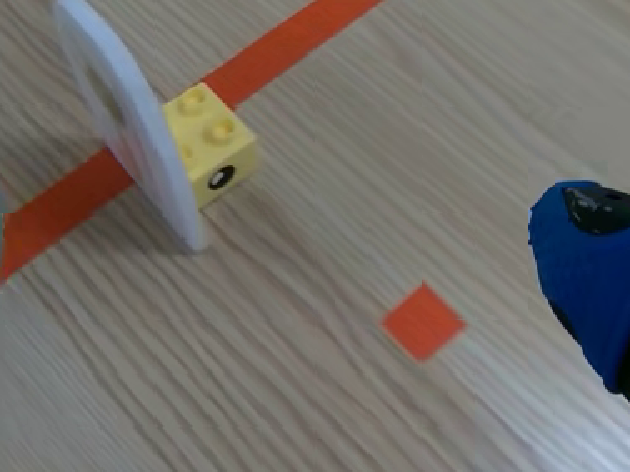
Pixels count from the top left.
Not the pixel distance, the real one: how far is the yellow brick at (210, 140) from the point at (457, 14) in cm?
About 12.0 cm.
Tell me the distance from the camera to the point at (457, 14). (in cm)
About 26.0 cm.
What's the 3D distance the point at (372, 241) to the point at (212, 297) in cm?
About 5.6 cm.
